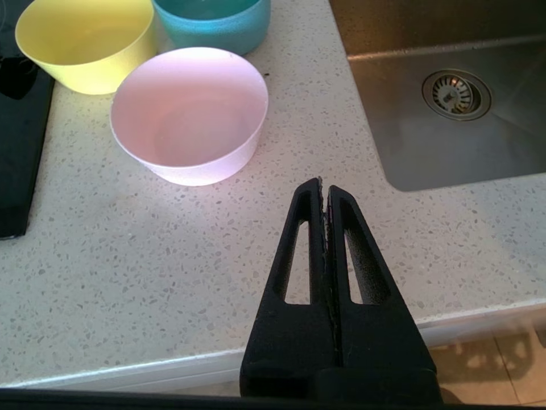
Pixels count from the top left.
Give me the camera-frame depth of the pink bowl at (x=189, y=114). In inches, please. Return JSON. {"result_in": 12.7}
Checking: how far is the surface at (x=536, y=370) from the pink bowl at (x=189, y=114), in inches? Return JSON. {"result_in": 44.7}
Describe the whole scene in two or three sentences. The view looks down on a pale speckled countertop, with a closed black gripper reaching in from the bottom. Three bowls, one pink, one yellow and one teal, are grouped toward the upper left, near a dark flat surface at the left edge. A stainless steel sink with a round drain is at the upper right, and some tiled floor shows at the lower right.
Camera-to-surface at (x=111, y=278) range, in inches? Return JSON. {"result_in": 10.7}
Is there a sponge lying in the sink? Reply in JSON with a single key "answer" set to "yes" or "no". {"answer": "no"}
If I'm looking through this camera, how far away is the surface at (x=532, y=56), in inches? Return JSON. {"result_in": 26.7}
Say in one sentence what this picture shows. A black gripper is held over a speckled kitchen countertop with pink, yellow and teal bowls beside a metal sink.
